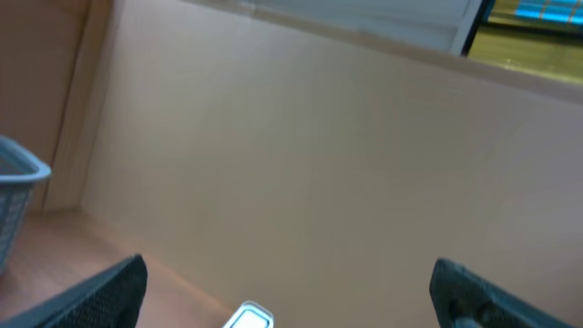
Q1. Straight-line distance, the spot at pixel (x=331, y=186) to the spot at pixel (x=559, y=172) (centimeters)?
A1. 42.5

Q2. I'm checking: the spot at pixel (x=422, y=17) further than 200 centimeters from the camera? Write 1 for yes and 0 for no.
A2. 0

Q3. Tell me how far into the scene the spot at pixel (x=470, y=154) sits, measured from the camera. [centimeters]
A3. 58.1

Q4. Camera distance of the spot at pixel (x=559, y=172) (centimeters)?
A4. 52.7

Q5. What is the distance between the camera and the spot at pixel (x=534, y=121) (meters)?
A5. 0.540

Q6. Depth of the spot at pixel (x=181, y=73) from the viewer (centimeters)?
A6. 84.8

